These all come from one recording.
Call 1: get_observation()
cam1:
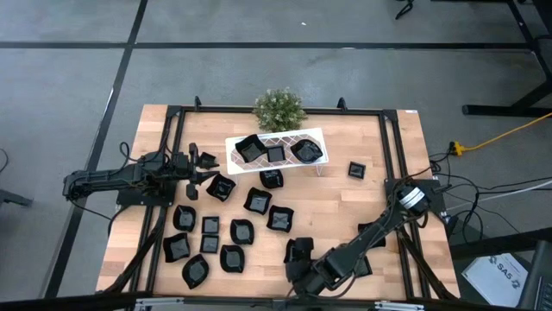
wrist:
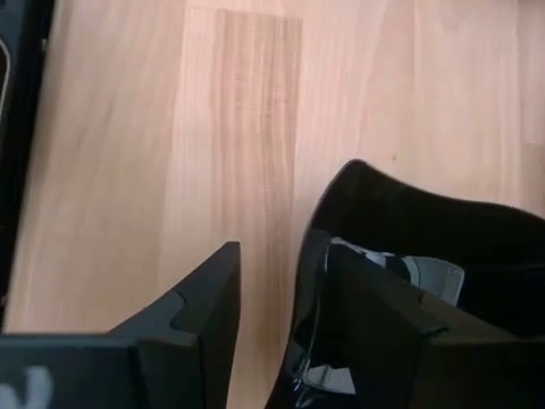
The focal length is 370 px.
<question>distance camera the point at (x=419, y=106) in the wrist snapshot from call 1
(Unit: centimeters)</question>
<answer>15 centimeters</answer>
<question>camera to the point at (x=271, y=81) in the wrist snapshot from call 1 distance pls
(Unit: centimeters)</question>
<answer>15 centimeters</answer>
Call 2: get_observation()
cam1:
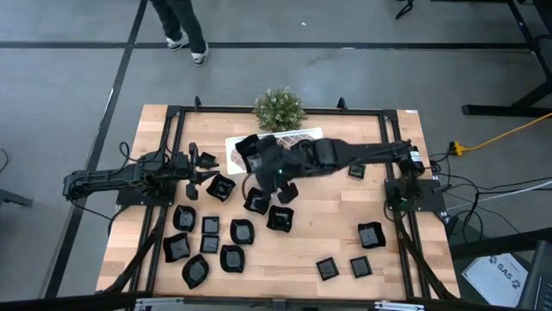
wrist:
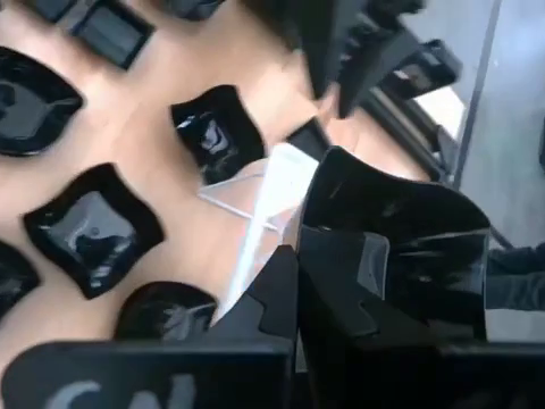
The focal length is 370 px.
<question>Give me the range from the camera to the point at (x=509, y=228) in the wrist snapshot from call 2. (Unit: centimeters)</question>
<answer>263 centimeters</answer>
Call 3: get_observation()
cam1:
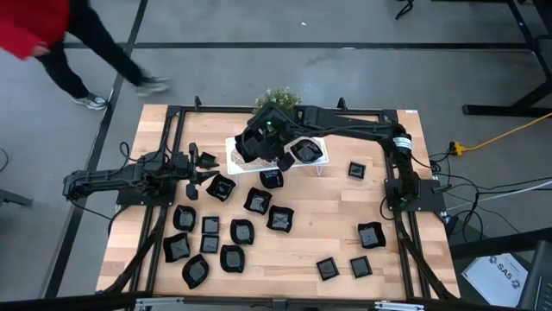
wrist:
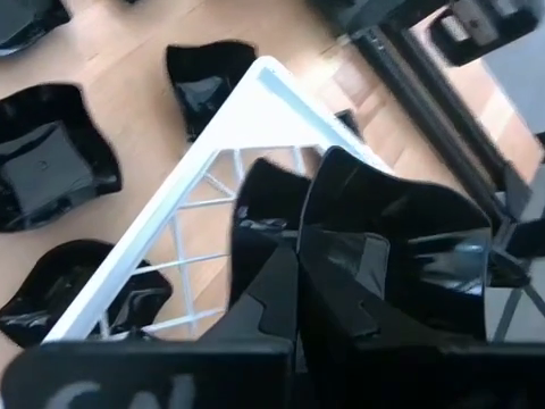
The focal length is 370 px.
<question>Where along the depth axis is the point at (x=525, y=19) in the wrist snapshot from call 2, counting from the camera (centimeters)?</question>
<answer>319 centimeters</answer>
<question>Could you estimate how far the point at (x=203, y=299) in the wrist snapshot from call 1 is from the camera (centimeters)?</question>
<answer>7 centimeters</answer>
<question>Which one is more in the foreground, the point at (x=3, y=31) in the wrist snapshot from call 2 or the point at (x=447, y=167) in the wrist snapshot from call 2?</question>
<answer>The point at (x=3, y=31) in the wrist snapshot from call 2</answer>
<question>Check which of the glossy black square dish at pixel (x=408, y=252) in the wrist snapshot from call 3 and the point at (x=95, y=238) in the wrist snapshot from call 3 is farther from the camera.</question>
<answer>The point at (x=95, y=238) in the wrist snapshot from call 3</answer>
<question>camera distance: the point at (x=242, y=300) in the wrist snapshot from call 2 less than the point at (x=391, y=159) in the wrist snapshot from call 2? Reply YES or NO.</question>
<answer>YES</answer>
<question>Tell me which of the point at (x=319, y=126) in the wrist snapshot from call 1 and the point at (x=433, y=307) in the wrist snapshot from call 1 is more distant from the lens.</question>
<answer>The point at (x=319, y=126) in the wrist snapshot from call 1</answer>
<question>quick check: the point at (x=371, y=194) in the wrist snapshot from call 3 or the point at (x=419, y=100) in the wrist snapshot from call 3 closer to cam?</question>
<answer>The point at (x=371, y=194) in the wrist snapshot from call 3</answer>
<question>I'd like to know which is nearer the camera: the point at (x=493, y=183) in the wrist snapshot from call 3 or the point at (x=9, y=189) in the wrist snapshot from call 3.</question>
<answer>The point at (x=9, y=189) in the wrist snapshot from call 3</answer>
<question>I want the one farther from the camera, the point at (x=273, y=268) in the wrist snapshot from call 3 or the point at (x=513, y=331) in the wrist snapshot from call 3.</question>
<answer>The point at (x=513, y=331) in the wrist snapshot from call 3</answer>
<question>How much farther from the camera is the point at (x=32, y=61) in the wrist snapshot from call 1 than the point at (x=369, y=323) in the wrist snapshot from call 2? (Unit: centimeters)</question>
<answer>7 centimeters</answer>
